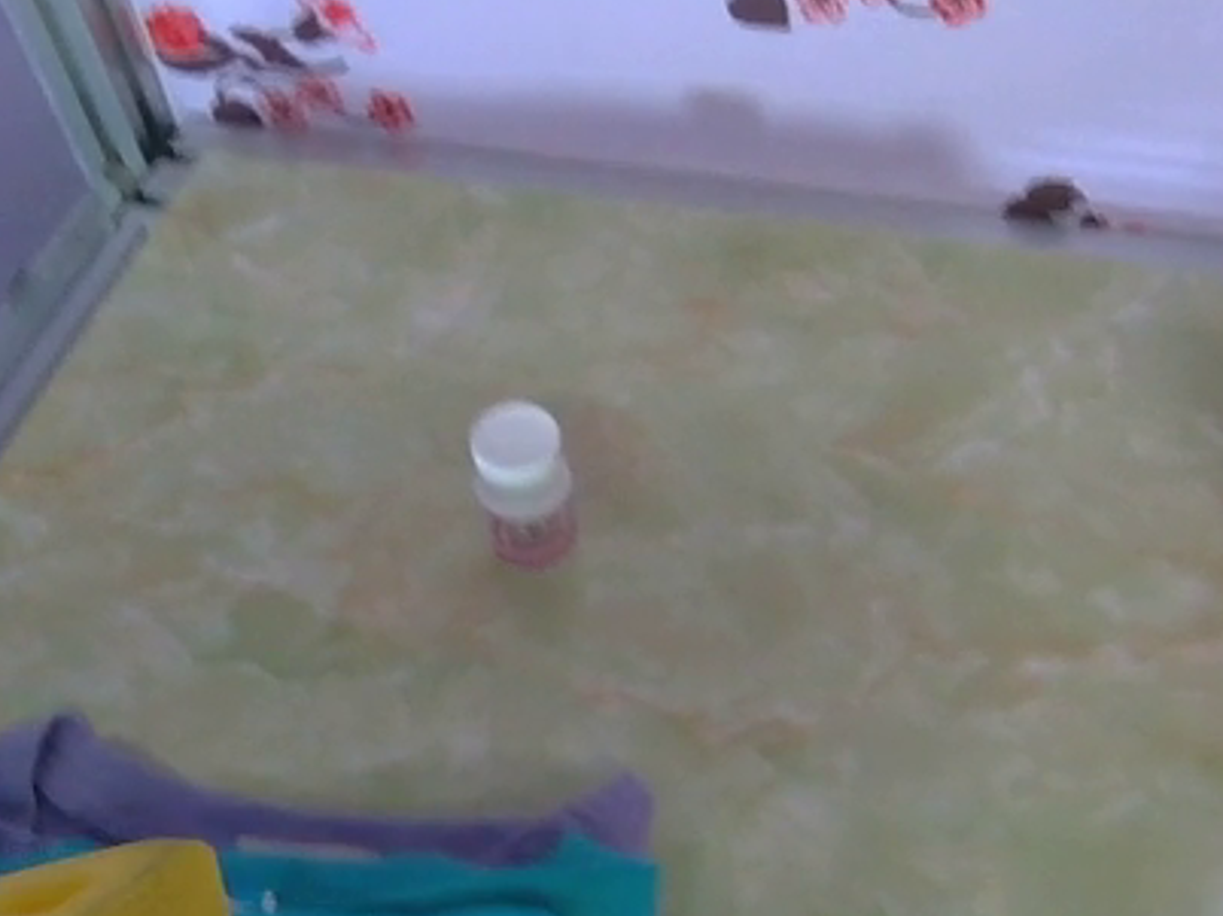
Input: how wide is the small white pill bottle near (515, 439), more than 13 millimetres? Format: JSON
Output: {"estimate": true}
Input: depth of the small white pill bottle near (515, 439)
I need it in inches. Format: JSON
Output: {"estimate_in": 13.3}
